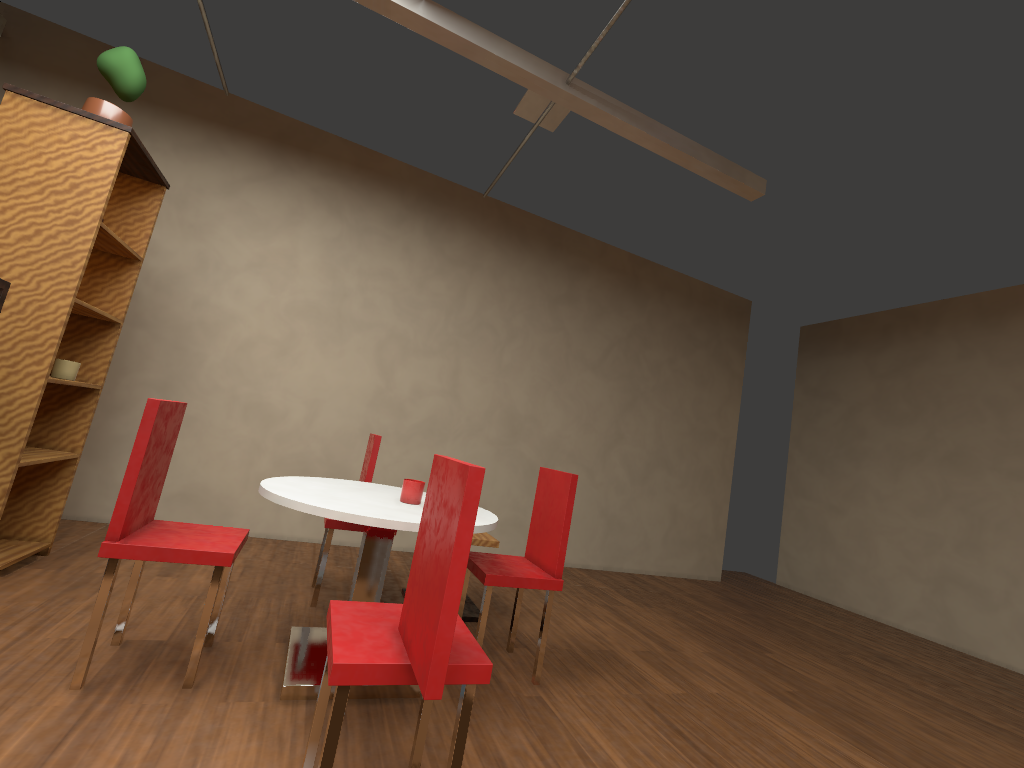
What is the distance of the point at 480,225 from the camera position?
4.593 metres

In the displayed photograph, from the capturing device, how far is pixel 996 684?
3.467 metres

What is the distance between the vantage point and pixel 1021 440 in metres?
4.202

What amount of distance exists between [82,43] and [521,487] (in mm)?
5005

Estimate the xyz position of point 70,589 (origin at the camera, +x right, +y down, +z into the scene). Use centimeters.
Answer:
(-212.4, 98.9, 222.2)

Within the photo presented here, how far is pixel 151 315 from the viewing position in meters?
3.515

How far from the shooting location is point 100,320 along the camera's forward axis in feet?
8.916

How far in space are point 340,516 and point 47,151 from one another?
92.44 inches

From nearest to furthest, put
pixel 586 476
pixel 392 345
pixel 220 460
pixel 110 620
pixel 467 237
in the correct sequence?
pixel 110 620
pixel 220 460
pixel 392 345
pixel 467 237
pixel 586 476

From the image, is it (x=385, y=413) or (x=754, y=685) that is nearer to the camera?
(x=754, y=685)

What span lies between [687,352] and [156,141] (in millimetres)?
5432

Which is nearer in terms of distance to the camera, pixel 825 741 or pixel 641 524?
pixel 825 741

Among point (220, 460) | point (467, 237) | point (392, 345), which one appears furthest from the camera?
point (467, 237)

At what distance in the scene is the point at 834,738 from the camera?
216.5 centimetres

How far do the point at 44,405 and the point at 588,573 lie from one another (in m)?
4.316

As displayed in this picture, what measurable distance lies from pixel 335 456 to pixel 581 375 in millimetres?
2550

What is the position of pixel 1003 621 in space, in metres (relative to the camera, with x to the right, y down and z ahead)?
(4.310, 2.082, 4.049)

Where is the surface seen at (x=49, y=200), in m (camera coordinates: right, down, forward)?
(-2.205, -0.875, 2.202)

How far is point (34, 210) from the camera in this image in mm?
2178

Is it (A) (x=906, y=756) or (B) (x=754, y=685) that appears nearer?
(A) (x=906, y=756)

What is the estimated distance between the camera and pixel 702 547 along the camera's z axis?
538.0 cm

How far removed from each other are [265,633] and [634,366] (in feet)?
13.701

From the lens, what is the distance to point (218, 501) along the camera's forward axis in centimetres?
359.8
